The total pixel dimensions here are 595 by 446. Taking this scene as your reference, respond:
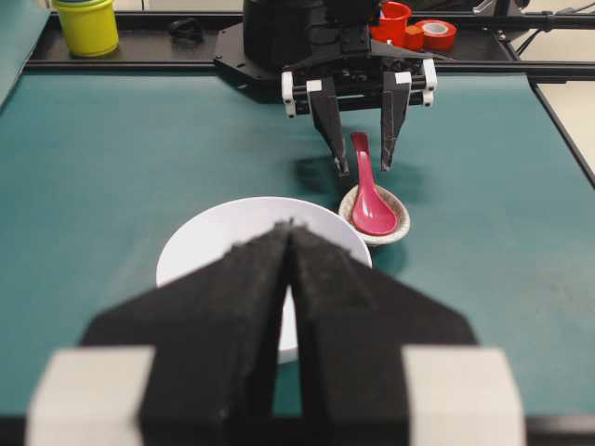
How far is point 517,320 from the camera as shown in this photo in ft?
1.43

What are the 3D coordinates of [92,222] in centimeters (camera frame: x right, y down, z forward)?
(-16.9, 0.3, 51.5)

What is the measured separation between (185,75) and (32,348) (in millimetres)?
407

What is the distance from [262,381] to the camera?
8.8 centimetres

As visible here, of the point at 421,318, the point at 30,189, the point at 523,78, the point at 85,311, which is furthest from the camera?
the point at 523,78

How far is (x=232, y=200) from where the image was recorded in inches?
21.15

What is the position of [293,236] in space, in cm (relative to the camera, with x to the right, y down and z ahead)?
(0.1, 0.3, 11.1)

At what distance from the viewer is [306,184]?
1.832ft

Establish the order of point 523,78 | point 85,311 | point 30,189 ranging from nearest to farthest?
point 85,311 → point 30,189 → point 523,78

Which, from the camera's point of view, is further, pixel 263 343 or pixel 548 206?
pixel 548 206

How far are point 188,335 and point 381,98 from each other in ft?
1.56

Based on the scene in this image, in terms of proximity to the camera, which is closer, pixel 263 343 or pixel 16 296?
pixel 263 343

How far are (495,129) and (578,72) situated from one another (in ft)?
0.68

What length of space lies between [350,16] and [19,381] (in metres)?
0.38

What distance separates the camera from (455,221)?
0.52 m

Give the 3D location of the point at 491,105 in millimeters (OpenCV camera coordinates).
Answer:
(232, -129, 670)

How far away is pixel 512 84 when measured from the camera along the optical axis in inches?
27.87

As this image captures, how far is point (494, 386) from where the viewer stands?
0.06 metres

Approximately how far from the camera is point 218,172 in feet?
1.88

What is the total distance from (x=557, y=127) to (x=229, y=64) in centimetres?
37.5

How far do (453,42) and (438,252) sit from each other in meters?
0.41

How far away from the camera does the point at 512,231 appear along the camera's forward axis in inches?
19.99
